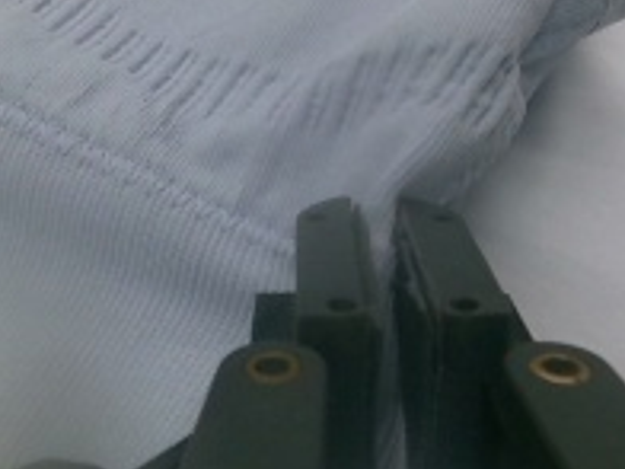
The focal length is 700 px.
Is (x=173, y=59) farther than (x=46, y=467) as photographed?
Yes

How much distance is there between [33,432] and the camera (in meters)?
0.097

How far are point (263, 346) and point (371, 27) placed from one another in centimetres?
8.0

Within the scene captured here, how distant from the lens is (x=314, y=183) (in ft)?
0.358

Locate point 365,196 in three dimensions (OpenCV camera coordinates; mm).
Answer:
(8, -6, 105)

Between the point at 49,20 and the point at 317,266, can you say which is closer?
the point at 317,266

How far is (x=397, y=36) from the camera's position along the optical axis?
0.122 metres

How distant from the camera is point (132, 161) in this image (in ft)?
0.379

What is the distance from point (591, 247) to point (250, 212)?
0.231ft

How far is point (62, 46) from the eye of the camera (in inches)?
5.75

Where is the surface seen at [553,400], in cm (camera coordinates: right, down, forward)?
(2.3, 1.5, 6.5)

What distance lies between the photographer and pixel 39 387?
0.100 m

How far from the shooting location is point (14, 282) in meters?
0.113

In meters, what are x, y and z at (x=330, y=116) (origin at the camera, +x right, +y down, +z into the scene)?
(0.003, -0.020, 0.118)

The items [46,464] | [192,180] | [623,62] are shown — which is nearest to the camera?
[46,464]

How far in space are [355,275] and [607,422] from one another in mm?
31

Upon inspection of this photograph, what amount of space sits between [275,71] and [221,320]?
53mm

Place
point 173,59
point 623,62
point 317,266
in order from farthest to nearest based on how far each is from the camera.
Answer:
point 623,62 > point 173,59 > point 317,266

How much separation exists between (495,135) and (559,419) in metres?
0.061

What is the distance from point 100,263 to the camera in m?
0.110

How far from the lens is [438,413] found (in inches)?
3.01

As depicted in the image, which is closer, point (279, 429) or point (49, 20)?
point (279, 429)
